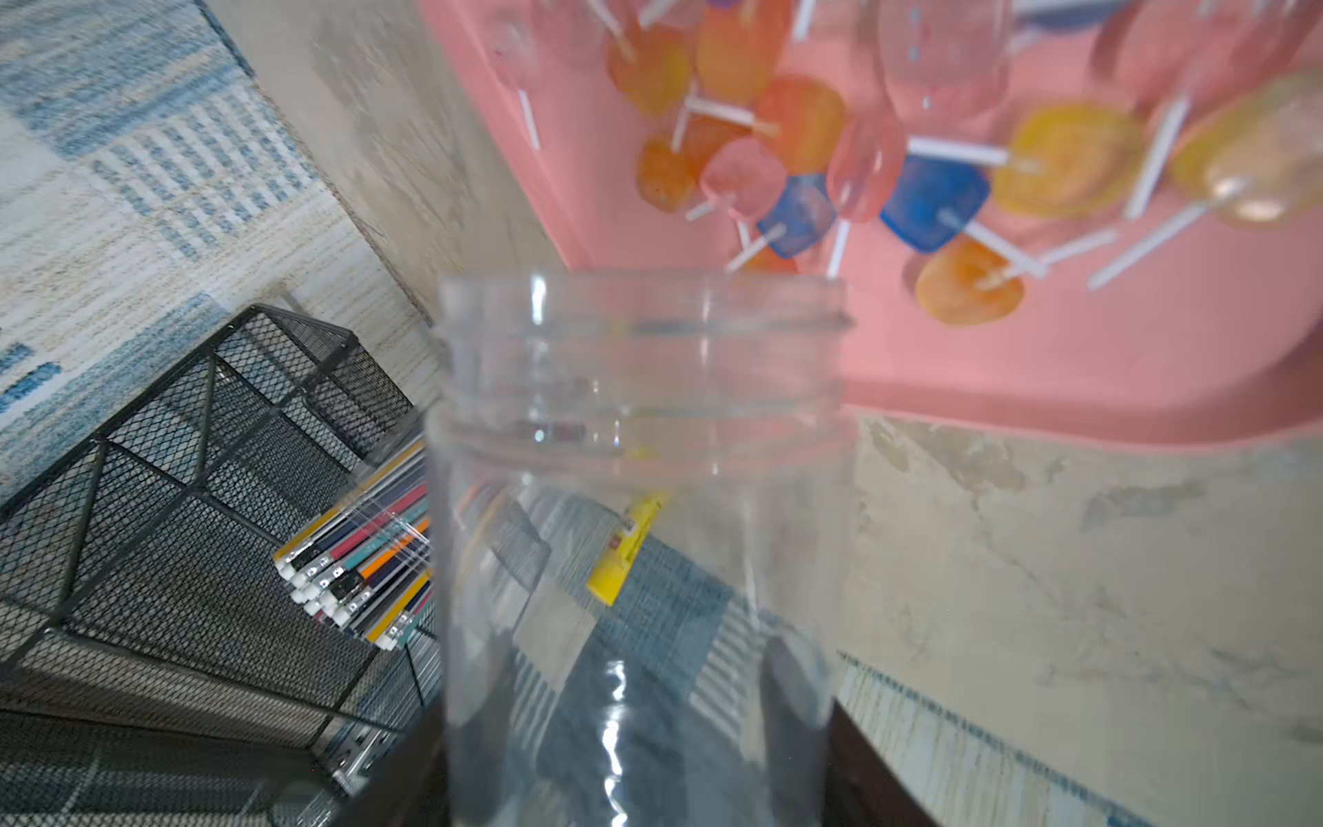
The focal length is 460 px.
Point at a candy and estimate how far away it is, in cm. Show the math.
Pixel: (923, 201)
Opposite edges: (896, 186), (970, 220)
Span in the image = sqrt((970 - 896)^2 + (220 - 186)^2) = 81 px
Real span ≈ 1.9 cm
Distance from the camera = focal length * real span / span in the image = 460 * 1.9 / 81 = 10.8 cm
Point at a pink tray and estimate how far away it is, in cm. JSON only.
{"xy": [1003, 373], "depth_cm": 13.9}
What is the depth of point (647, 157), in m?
0.155
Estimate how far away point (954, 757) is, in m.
0.418
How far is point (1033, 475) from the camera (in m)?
0.168
